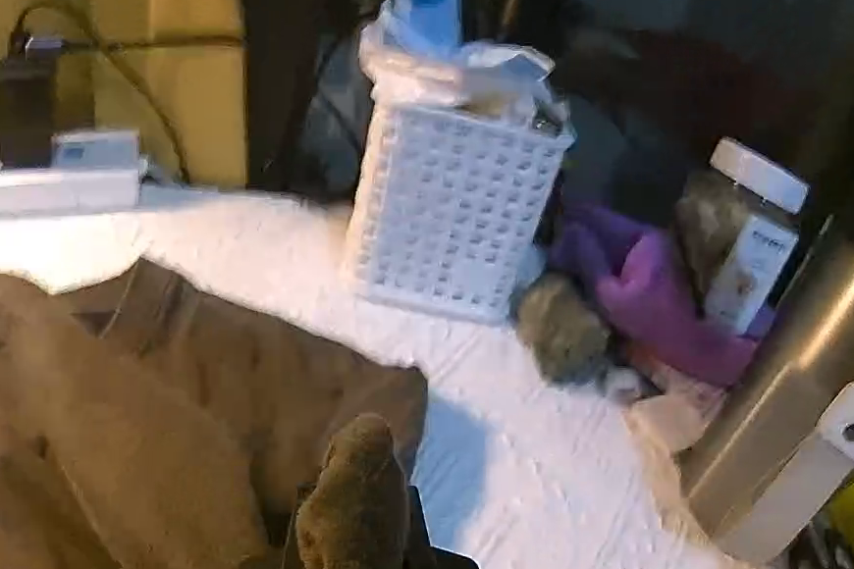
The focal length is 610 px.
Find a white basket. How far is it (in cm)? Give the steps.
Pixel: (449, 201)
Endpoints: (357, 190), (535, 228)
Size in pixels = sqrt((535 - 357)^2 + (228 - 190)^2) = 182 px
True size: about 9.1 cm
Depth = focal length * true size / size in pixels = 610 * 9.1 / 182 = 30.5 cm
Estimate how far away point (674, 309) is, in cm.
28.6
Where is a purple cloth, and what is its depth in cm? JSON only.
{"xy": [629, 268], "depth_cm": 29.2}
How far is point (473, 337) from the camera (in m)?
0.321
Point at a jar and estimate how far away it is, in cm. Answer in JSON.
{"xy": [738, 210], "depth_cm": 29.1}
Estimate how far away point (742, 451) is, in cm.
21.6
